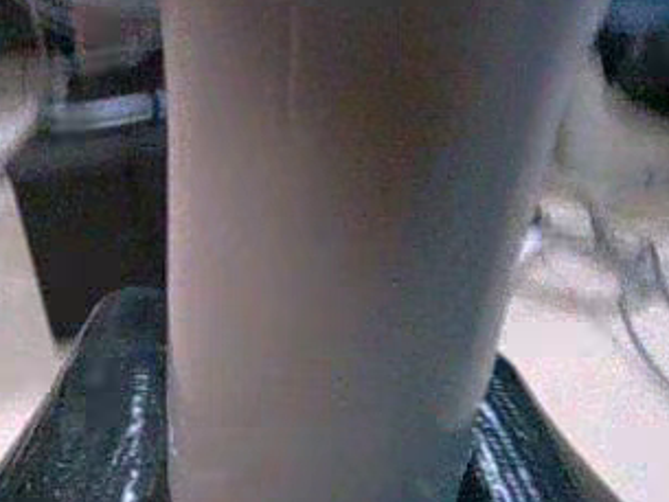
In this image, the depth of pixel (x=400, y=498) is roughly 2.2 inches.
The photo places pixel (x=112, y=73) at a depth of 46.6 inches.
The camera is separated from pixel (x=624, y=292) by 48.6 inches.
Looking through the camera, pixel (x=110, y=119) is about 41.9 inches away.
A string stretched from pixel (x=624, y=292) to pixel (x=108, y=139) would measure 27.5 inches.
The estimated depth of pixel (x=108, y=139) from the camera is 41.1 inches.
